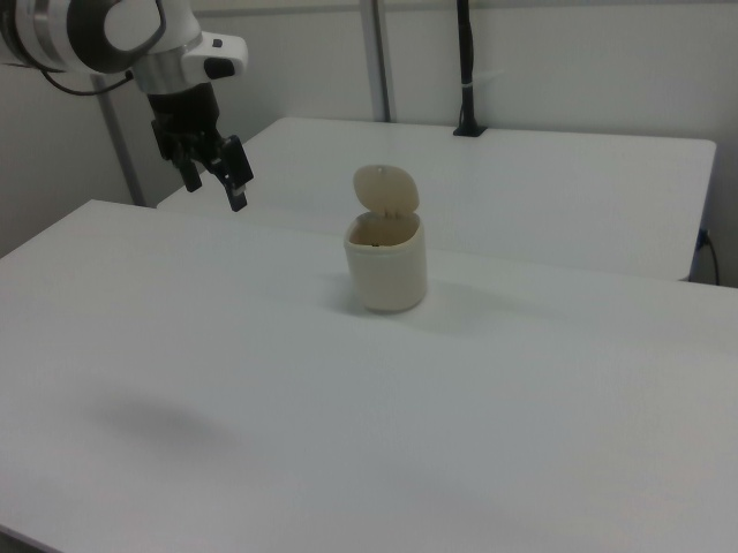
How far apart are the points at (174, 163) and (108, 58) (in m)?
0.250
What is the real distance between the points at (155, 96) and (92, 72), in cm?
13.0
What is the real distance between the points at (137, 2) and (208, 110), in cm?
16.4
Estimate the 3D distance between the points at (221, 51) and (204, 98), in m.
0.063
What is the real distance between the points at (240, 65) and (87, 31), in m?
0.177
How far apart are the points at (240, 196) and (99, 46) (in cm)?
26.4
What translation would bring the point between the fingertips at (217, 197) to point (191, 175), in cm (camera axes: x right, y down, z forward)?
-3.6, -3.0, 1.1
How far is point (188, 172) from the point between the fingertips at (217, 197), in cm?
5.2
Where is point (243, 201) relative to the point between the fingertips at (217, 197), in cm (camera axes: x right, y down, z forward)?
4.2, 0.9, -3.7
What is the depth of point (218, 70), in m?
0.780
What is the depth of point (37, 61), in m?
0.700
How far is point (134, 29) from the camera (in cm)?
68.0
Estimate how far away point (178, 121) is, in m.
0.809
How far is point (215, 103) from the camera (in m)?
0.832
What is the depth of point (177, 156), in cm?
88.9
